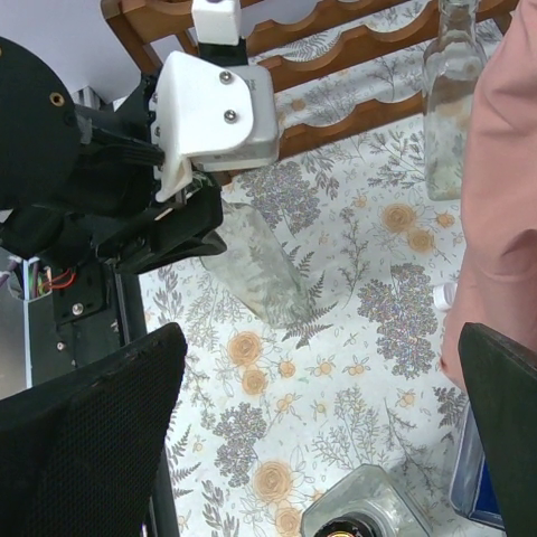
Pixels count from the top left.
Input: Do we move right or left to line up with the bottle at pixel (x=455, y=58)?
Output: Right
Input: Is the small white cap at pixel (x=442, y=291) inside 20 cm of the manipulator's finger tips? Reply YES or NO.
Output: NO
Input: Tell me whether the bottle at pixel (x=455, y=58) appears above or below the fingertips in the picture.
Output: Above
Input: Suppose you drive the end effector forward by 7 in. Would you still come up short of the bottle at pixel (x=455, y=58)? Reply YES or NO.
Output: YES
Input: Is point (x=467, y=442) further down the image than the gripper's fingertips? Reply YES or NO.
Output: YES
